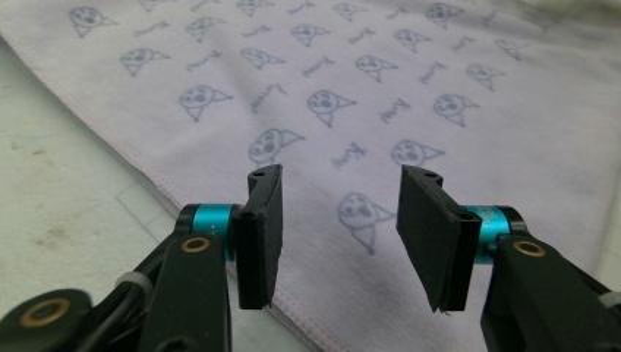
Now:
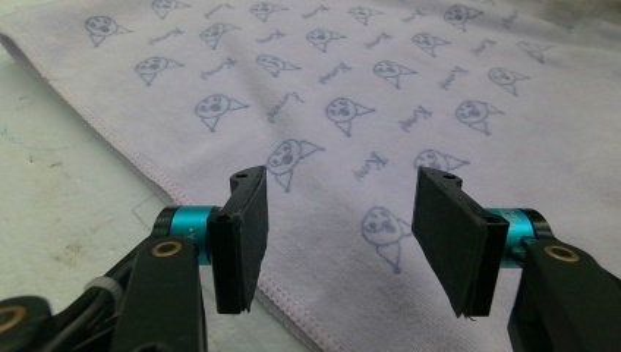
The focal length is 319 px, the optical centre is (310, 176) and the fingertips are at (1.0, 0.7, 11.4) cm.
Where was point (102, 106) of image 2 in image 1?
[87, 96]
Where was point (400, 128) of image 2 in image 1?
[379, 119]
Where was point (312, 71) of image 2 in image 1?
[296, 64]
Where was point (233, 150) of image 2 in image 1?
[216, 139]
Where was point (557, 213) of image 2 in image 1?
[525, 201]
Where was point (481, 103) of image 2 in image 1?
[458, 97]
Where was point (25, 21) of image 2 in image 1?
[8, 10]
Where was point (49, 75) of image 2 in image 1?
[32, 64]
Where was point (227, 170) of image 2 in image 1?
[210, 158]
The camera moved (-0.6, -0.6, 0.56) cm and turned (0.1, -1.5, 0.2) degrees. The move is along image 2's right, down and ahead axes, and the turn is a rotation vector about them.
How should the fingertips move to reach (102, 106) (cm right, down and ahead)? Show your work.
In image 1: (87, 96)
Lens distortion: small
With the camera's turn undone = (87, 96) rotated by (-0.1, 1.5, -0.2) degrees = (99, 99)
Parallax in y = 99 - 106 = -7 px, too small to triangulate
Depth ≈ 19.0 cm
Right of the camera = (x - centre x) × depth / focal length = (102 - 310) × 19.0 / 319 = -12.4 cm
Down from the camera = (y - centre y) × depth / focal length = (106 - 176) × 19.0 / 319 = -4.2 cm
From the fingertips = (right, down, depth) - fingertips = (-12.4, -4.2, 19.0) - (1.0, 0.7, 11.4) = (-13.4, -4.9, 7.6) cm
Between the fingers? no
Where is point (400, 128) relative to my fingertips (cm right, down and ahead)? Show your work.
In image 1: (379, 119)
Lens distortion: small
With the camera's turn undone = (379, 119) rotated by (-0.1, 1.5, -0.2) degrees = (388, 119)
Parallax in x = 388 - 400 = -12 px
Pixels from centre = 388 - 310 = 78 px
Depth = (focal length × move right - pixels from centre × move ahead) / parallax = (319 × (-0.6) - 78 × 0.56) / (-12) = (-191.4 - 43.68) / (-12) = -235.08 / (-12) = 19.6 cm
Right of the camera = (x - centre x) × depth / focal length = (400 - 310) × 19.6 / 319 = 5.5 cm
Down from the camera = (y - centre y) × depth / focal length = (128 - 176) × 19.6 / 319 = -2.9 cm
From the fingertips = (right, down, depth) - fingertips = (5.5, -2.9, 19.6) - (1.0, 0.7, 11.4) = (4.5, -3.6, 8.2) cm
Between the fingers? no
